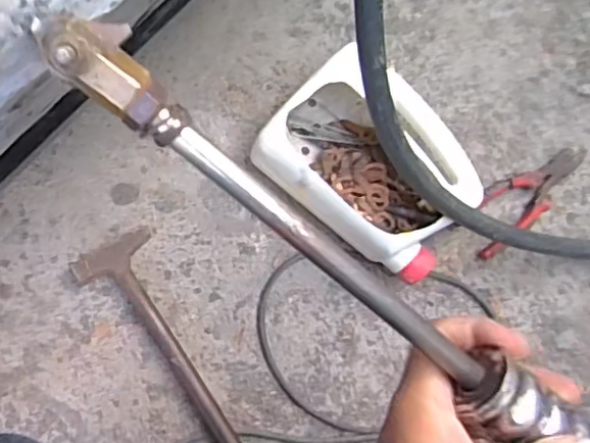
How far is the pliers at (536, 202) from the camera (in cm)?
71.6
